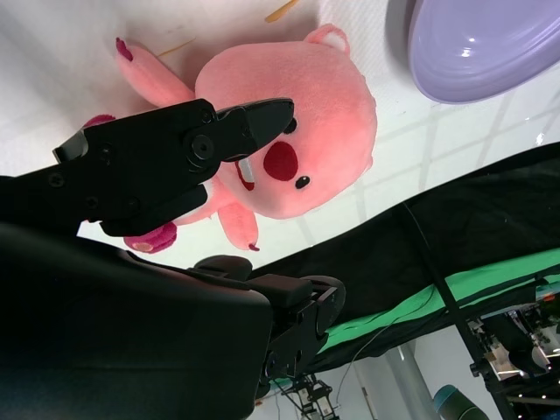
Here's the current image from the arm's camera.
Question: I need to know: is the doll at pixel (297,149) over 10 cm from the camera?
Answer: yes

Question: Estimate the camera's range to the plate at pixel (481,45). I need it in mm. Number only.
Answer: 290

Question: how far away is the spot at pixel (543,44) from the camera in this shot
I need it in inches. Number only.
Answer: 11.7

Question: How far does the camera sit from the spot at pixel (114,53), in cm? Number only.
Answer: 20.5

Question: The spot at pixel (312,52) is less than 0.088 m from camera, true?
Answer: no

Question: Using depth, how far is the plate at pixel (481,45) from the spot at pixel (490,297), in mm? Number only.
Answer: 1112

